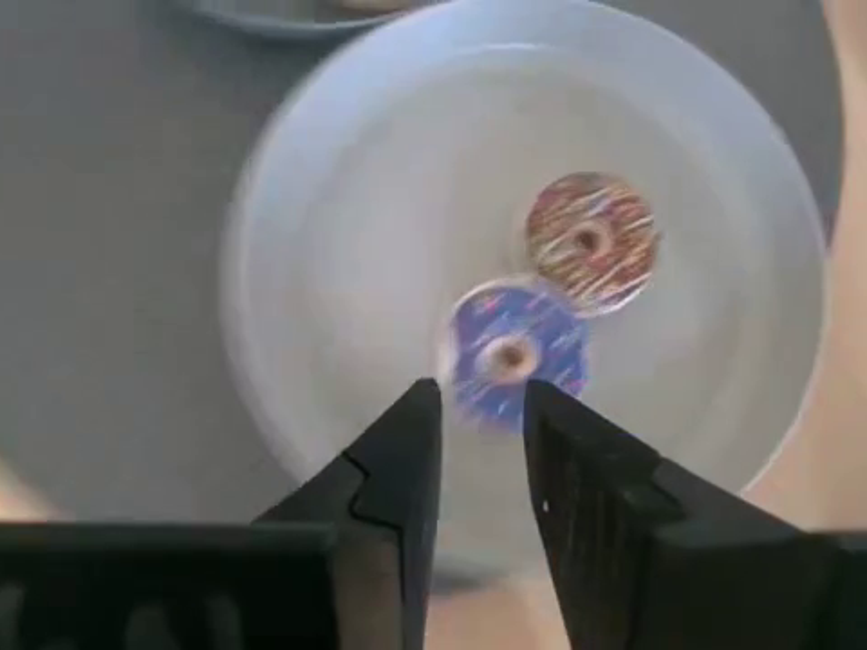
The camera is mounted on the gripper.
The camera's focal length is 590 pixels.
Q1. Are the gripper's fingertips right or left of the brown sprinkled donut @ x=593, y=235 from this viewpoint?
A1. left

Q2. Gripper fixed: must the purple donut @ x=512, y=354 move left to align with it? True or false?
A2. true

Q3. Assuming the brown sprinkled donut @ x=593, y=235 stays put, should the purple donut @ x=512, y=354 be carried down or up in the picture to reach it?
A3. up

